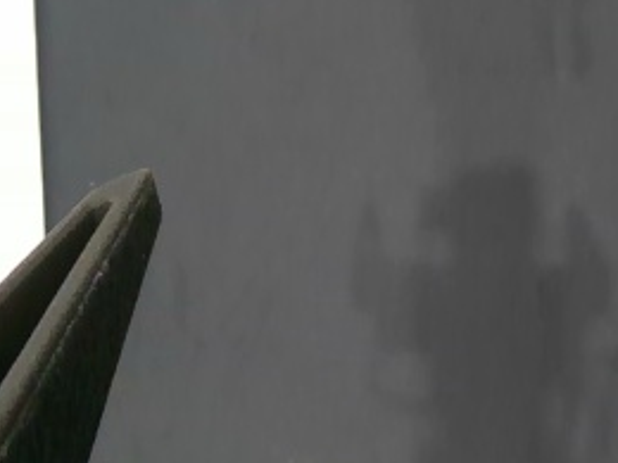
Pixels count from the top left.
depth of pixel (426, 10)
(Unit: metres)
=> 0.398 metres.
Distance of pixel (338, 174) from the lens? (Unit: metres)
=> 0.419 metres.
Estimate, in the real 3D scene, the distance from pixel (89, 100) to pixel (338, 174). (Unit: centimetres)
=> 14.8 centimetres.
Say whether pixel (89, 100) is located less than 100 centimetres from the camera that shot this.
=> Yes.
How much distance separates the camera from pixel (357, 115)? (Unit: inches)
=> 16.3 inches.
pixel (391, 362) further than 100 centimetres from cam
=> No.
